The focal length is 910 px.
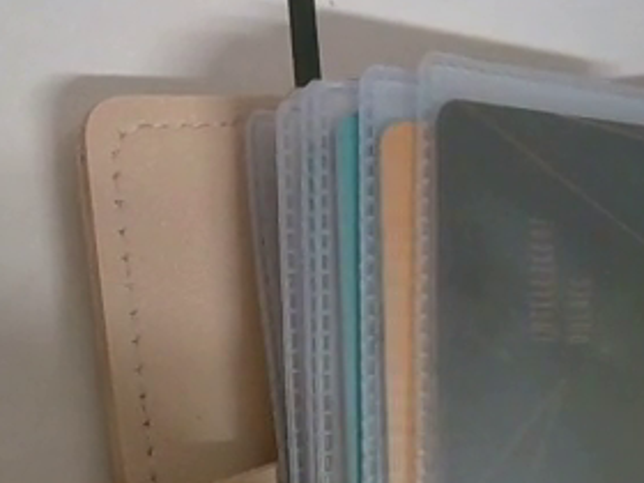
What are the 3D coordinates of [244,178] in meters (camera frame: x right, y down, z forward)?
(-0.009, -0.008, 0.110)

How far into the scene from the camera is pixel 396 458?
0.310ft

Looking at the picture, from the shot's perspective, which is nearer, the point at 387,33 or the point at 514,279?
the point at 514,279

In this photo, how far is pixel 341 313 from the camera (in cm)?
9.4

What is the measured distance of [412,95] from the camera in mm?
100

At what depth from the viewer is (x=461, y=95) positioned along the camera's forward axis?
103 mm

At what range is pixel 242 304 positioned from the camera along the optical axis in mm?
108

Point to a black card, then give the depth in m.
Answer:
[573,378], 0.108 m

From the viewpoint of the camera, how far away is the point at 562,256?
0.108 metres

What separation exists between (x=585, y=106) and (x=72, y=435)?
0.236 ft

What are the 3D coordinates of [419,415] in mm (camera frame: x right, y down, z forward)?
(10, 18, 96)

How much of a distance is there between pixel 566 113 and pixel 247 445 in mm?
55

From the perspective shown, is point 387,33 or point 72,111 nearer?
point 72,111

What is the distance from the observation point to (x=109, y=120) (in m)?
0.103

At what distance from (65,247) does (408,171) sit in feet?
0.125

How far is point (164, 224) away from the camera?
0.105 meters

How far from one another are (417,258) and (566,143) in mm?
27

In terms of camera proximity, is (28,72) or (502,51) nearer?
(28,72)
